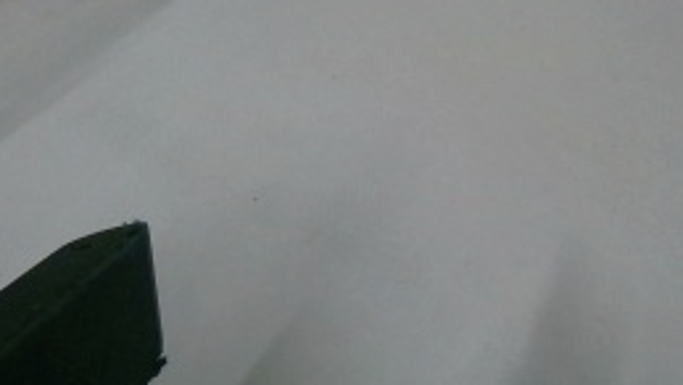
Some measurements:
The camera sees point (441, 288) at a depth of 0.14 metres.
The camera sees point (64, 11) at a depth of 0.19 metres.
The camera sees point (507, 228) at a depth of 0.15 metres.
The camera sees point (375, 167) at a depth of 0.16 metres.
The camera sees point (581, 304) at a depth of 0.13 metres.
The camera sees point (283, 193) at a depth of 0.15 metres.
